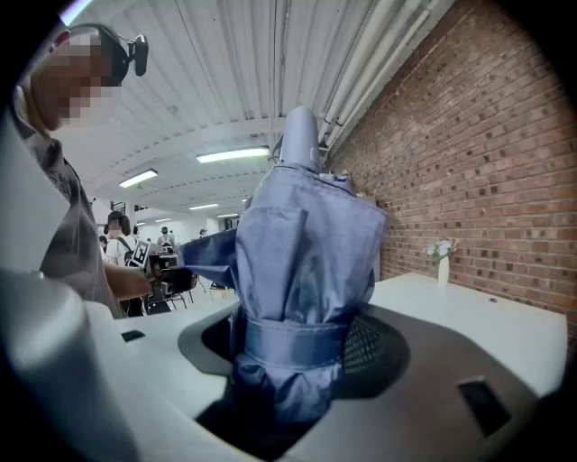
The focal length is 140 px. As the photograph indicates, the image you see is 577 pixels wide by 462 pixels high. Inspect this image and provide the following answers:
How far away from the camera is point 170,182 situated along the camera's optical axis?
2.988 metres

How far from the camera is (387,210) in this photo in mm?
1220

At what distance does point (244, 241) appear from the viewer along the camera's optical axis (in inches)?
2.70

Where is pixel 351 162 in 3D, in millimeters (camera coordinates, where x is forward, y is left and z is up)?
(1744, -864, 991)

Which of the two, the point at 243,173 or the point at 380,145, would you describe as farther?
the point at 243,173

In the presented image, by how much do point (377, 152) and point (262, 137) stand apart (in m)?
1.875

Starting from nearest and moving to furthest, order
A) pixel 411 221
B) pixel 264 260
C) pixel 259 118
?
pixel 264 260 < pixel 411 221 < pixel 259 118

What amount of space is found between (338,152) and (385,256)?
1799 mm

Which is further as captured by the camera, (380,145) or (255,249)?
(380,145)

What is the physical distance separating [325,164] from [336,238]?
9.778 feet

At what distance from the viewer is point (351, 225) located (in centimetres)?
6.7

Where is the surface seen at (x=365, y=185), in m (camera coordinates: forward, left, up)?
(1.516, -0.923, 0.574)

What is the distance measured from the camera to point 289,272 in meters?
0.064

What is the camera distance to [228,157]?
194.5 cm

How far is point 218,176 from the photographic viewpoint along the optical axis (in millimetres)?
3350

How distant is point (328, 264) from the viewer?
0.068m
